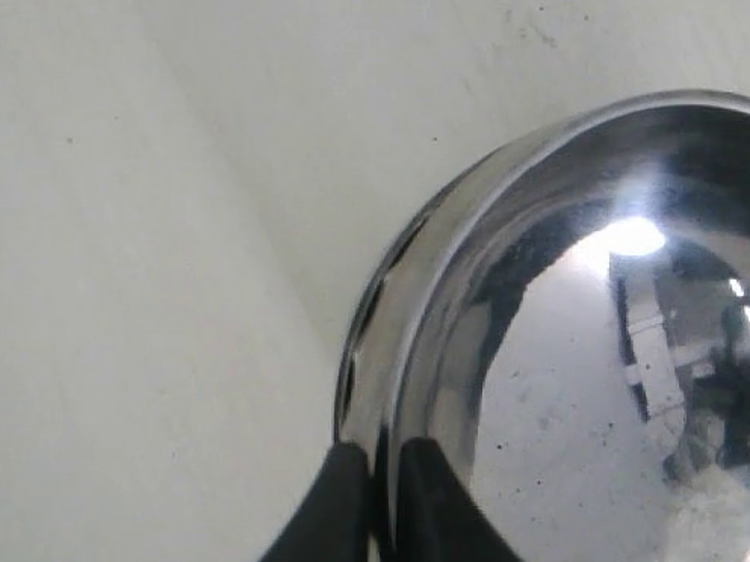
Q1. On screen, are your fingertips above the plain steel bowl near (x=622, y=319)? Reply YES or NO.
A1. NO

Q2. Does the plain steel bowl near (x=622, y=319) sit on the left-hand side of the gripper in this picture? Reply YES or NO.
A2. NO

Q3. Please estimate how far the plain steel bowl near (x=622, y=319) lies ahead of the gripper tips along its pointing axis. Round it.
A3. 3 in

